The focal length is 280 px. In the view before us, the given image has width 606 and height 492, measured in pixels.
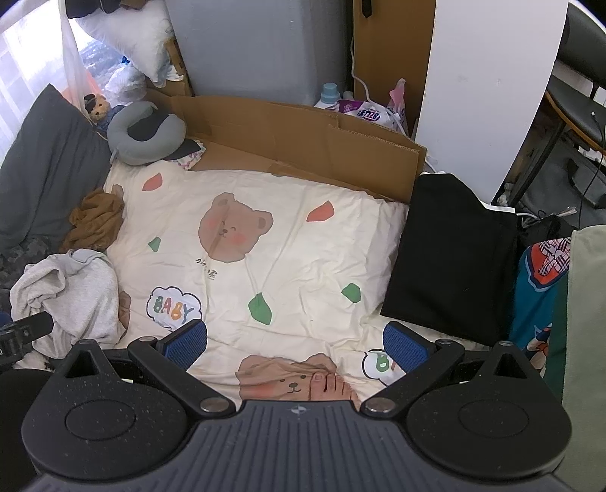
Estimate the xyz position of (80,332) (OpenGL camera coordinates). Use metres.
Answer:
(-0.564, -0.195, -0.532)

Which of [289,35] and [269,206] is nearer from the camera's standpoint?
[289,35]

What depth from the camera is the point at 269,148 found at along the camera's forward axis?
2.765ft

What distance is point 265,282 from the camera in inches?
25.57

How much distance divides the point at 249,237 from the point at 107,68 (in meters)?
0.960

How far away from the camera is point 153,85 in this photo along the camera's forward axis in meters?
0.766

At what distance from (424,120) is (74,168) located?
3.463 feet

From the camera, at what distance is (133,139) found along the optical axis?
2.553ft

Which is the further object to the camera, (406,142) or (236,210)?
(236,210)

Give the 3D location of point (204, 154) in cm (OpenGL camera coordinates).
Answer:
(-35.7, 36.9, -93.4)

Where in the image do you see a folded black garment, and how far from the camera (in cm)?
(451, 256), 50.6 cm

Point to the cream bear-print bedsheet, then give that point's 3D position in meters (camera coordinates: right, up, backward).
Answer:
(303,235), at (0.001, 0.050, -0.700)

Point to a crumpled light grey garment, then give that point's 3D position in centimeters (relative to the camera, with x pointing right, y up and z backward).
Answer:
[72,296], at (-63.3, -11.1, -57.7)

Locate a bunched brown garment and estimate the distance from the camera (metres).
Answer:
(97, 221), 0.709 metres

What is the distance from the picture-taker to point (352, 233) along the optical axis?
0.684 m

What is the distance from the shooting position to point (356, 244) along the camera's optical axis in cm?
66.8

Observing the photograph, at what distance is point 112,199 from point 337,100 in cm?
76.7

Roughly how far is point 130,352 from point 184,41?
3.169ft

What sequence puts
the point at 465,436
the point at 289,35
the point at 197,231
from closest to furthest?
the point at 465,436 → the point at 289,35 → the point at 197,231

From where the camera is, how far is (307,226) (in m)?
0.712

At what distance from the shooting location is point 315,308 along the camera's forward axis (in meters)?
0.605
